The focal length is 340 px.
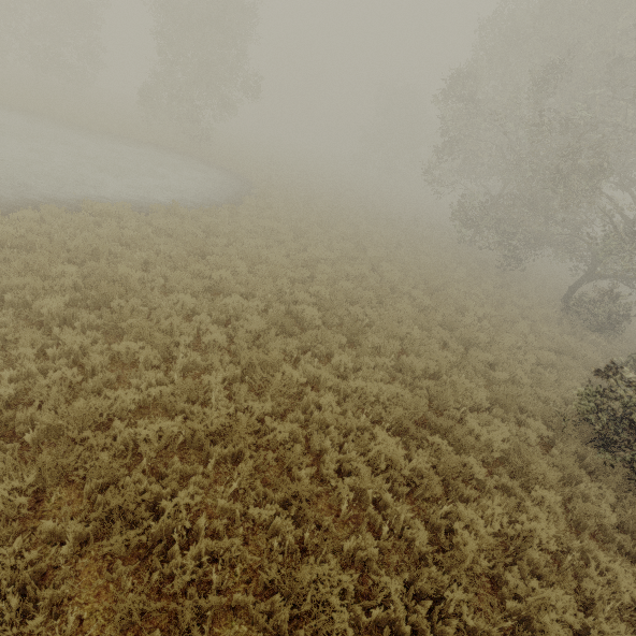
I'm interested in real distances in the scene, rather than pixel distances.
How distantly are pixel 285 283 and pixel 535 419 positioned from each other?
25.8ft

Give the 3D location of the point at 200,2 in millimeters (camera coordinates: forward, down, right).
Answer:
(22619, -20843, -7770)

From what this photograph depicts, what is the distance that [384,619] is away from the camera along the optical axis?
4175 mm

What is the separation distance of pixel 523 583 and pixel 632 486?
4.90m

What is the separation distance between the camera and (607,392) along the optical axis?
27.7 ft

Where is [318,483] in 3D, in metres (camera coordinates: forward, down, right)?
(5.66, 2.73, 0.01)

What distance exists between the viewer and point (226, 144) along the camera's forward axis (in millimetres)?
33668

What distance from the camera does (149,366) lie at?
6411 millimetres

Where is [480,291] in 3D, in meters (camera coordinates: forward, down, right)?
(17.02, -1.30, 8.01)

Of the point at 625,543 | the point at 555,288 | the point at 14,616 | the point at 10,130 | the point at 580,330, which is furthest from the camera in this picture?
the point at 555,288

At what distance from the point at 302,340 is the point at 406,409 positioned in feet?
9.57

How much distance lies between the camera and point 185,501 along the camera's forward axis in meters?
4.30

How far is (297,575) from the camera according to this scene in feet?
13.0

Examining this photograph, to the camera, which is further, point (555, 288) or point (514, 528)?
point (555, 288)

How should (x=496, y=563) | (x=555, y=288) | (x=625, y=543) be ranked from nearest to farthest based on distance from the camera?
1. (x=496, y=563)
2. (x=625, y=543)
3. (x=555, y=288)

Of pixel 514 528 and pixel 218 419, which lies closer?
pixel 218 419

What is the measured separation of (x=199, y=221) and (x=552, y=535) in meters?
13.0

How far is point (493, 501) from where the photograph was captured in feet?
20.3

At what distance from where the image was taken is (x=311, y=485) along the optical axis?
522 cm

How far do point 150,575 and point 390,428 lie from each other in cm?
479

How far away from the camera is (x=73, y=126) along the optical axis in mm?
22533

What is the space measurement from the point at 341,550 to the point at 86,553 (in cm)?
316

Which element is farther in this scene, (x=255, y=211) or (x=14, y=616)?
(x=255, y=211)
